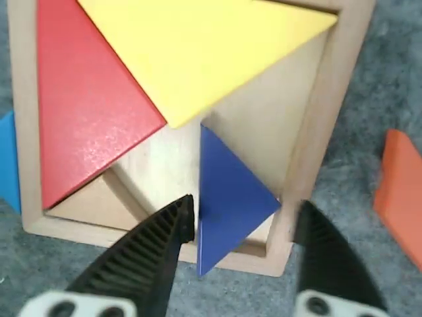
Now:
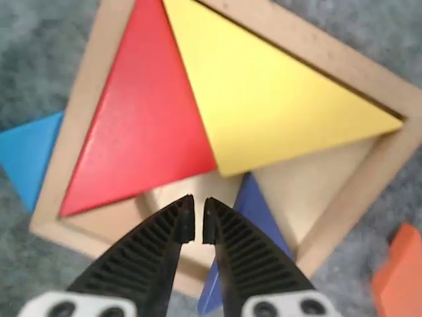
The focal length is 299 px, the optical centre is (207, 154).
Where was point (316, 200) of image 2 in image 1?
[284, 130]
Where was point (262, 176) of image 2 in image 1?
[221, 120]
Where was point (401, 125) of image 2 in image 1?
[336, 19]
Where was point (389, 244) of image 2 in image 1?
[380, 157]
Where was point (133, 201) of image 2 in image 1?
[103, 176]
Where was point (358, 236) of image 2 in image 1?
[343, 159]
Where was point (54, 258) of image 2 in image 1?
[61, 256]
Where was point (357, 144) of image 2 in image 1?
[304, 58]
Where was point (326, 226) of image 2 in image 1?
[299, 153]
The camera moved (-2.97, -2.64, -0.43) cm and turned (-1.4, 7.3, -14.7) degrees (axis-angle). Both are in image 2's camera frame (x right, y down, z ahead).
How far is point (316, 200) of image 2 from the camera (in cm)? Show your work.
Same point in image 1: (284, 130)
Lens distortion: small
Without the rotation = (284, 130) rotated by (1.4, -7.3, 14.7) degrees = (249, 138)
Parallax in x = 249 - 316 = -67 px
Pixels from centre = 249 - 207 = 42 px
Depth = (focal length * move right - pixels from centre * move ahead) / parallax = (299 * (-2.97) - 42 * (-0.43)) / (-67) = (-888.03 - (-18.06)) / (-67) = -869.97 / (-67) = 13.0 cm
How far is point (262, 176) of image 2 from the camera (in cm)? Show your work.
Same point in image 1: (221, 120)
Lens distortion: small
Without the rotation = (221, 120) rotated by (1.4, -7.3, 14.7) degrees = (192, 112)
Parallax in x = 192 - 262 = -70 px
Pixels from centre = 192 - 207 = -15 px
Depth = (focal length * move right - pixels from centre * move ahead) / parallax = (299 * (-2.97) - (-15) * (-0.43)) / (-70) = (-888.03 - 6.45) / (-70) = -894.48 / (-70) = 12.8 cm
